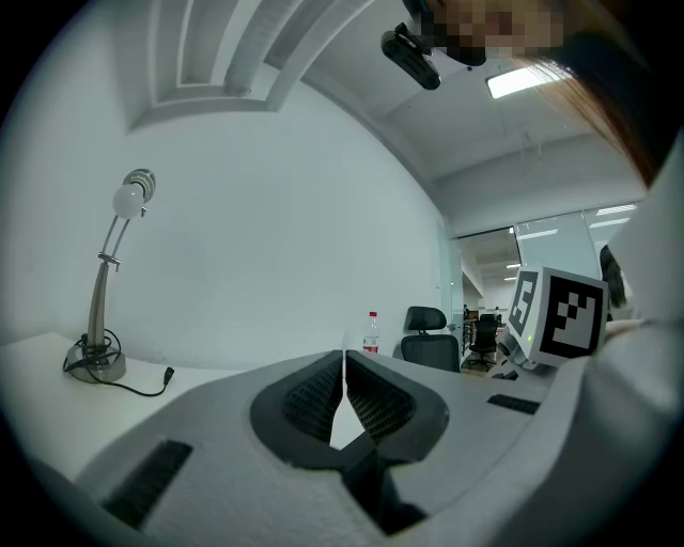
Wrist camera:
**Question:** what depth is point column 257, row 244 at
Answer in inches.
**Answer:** 20.0

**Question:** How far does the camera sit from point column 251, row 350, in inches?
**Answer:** 17.7

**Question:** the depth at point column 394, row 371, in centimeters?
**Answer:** 7.2

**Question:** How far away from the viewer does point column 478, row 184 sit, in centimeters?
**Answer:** 216.7

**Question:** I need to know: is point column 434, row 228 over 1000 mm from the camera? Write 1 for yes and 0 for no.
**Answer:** 1

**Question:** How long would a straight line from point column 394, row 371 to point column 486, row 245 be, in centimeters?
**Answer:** 559.4

